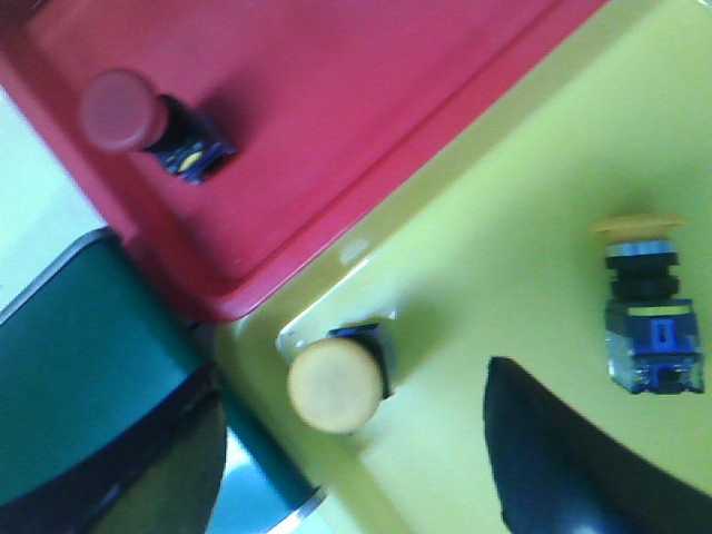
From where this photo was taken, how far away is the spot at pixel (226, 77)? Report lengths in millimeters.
312 mm
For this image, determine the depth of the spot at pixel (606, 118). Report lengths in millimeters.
272 mm
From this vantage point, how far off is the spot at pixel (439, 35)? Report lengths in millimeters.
289 mm
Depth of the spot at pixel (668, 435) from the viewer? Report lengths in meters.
0.262 m
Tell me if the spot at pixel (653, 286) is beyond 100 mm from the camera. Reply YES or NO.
YES
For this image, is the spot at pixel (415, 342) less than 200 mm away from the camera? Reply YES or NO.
NO
